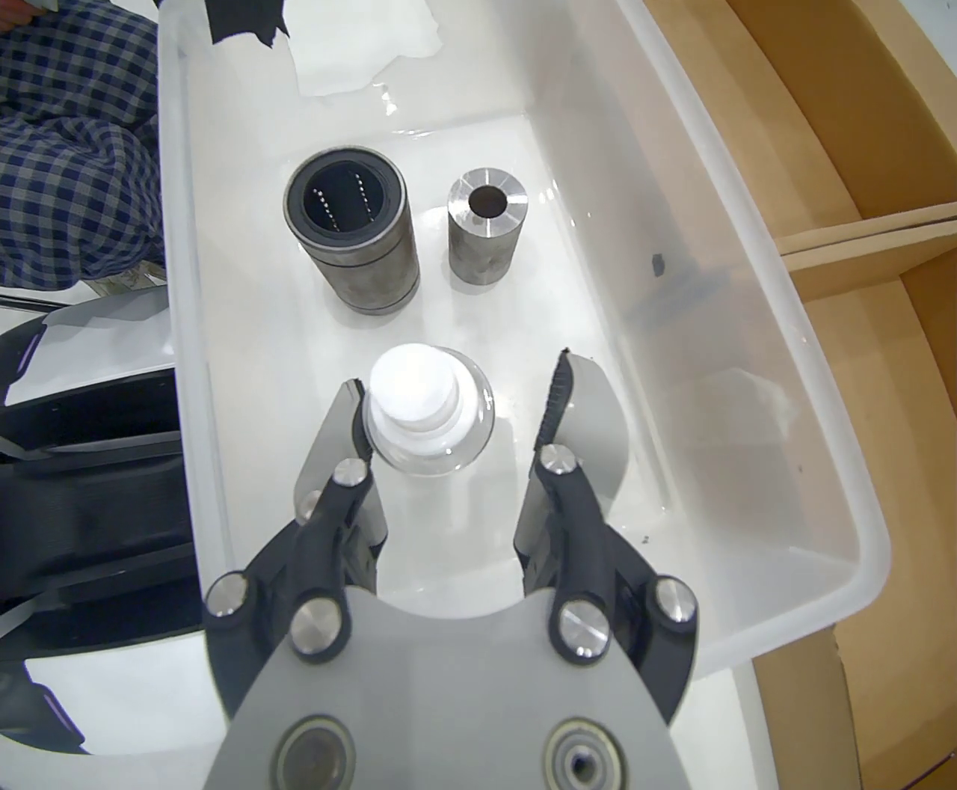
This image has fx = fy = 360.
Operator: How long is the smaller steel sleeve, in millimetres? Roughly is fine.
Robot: 59
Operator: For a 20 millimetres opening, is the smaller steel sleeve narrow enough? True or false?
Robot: false
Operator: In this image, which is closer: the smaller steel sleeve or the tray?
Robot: tray
